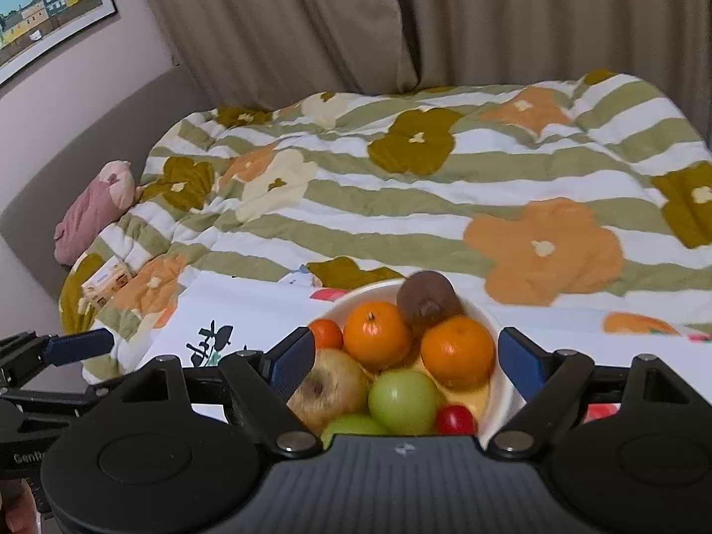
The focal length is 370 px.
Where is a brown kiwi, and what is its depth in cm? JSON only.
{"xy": [428, 304], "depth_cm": 28.4}
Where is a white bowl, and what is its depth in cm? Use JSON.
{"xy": [497, 390], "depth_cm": 26.7}
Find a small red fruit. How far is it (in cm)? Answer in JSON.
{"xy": [456, 418], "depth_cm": 24.8}
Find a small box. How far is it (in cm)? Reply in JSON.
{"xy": [107, 281], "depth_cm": 76.7}
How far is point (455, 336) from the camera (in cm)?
28.0
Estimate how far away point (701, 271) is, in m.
0.46
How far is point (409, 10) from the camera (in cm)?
99.3
